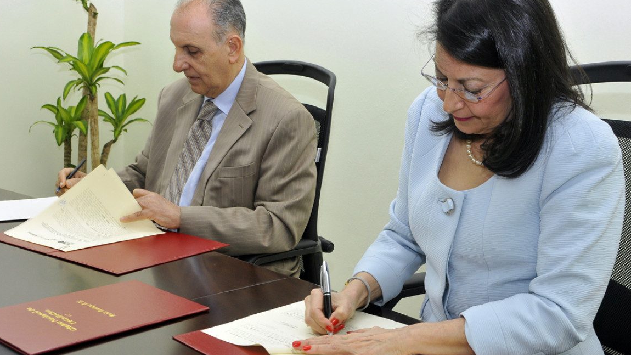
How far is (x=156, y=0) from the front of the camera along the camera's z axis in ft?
12.0

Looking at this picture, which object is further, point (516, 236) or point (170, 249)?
point (170, 249)

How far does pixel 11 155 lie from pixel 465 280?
3.09m

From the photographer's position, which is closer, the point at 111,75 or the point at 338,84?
the point at 338,84

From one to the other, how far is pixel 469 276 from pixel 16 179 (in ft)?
10.2

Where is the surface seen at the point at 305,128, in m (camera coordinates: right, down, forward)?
(-0.03, -0.15, 1.78)

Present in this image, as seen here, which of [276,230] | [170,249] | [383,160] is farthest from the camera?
[383,160]

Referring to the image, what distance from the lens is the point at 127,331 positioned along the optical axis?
95 centimetres

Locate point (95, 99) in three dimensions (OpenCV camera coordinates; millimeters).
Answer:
(-1296, -458, 3418)

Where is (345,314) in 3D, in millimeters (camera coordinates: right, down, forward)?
(53, 240, 1029)

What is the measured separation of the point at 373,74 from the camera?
2669 millimetres

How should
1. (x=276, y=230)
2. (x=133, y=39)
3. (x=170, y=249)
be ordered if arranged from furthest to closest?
(x=133, y=39) > (x=276, y=230) > (x=170, y=249)

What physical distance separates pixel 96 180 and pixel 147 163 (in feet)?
1.89

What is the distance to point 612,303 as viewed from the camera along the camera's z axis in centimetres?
118

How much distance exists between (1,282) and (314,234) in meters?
0.92

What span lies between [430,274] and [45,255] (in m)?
0.86

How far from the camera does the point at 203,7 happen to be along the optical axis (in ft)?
6.23

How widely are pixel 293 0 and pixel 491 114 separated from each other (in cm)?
209

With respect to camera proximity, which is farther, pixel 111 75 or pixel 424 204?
pixel 111 75

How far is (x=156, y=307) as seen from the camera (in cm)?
104

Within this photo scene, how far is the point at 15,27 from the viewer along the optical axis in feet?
10.8

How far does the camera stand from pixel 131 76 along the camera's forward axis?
3.92m

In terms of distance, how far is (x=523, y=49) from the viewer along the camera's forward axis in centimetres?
98
